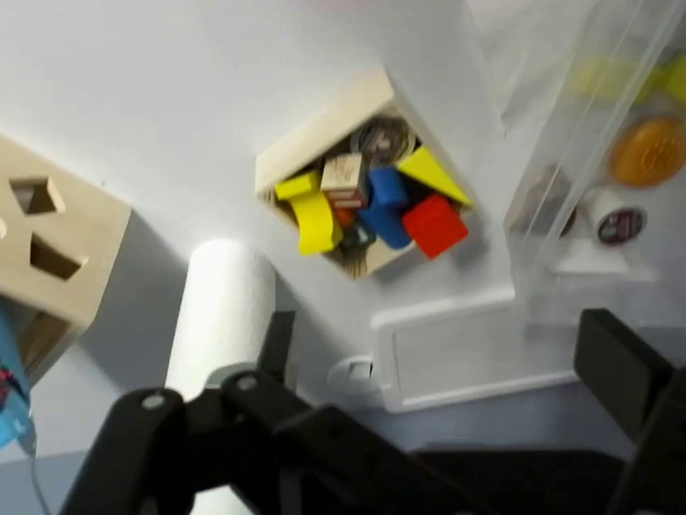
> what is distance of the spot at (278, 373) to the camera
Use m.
Roughly 0.126 metres from the viewpoint.
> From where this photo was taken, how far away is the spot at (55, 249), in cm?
About 40.6 centimetres.
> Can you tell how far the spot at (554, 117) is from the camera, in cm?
That's 44.7 centimetres.
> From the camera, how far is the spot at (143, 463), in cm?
Somewhere near 9.0 centimetres.
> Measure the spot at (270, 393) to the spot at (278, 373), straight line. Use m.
It comes to 0.014 metres.
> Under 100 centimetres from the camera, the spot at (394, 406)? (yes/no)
Yes
